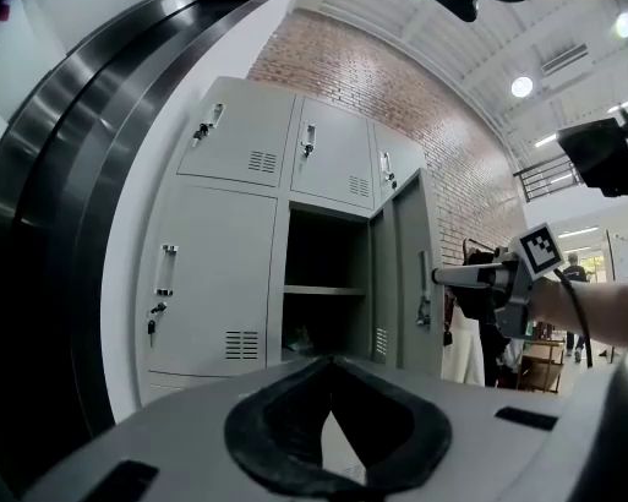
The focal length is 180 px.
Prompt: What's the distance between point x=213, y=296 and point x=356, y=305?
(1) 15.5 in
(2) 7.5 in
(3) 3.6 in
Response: (1)

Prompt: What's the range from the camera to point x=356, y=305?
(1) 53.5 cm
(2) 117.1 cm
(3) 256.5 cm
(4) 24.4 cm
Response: (1)

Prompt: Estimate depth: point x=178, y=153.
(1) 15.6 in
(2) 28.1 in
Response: (1)

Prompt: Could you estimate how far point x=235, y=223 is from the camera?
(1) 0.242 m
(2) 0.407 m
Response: (2)

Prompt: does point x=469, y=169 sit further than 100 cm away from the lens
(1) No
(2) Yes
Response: (2)

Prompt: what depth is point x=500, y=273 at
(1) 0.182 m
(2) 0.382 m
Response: (1)

